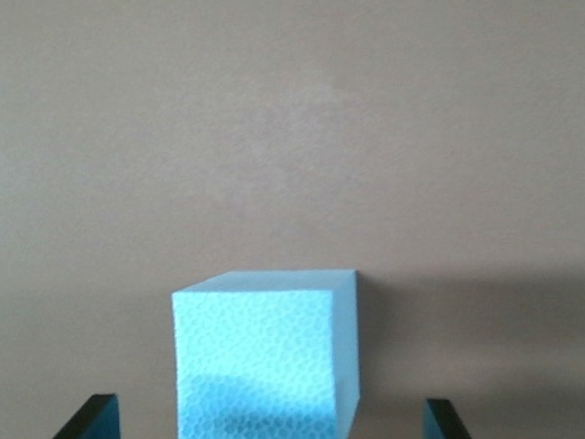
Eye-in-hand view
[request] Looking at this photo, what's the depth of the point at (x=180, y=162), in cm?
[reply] 25.3 cm
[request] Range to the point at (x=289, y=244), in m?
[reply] 0.241 m
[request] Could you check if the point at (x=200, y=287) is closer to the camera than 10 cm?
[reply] no
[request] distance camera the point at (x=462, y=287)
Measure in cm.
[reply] 22.3 cm
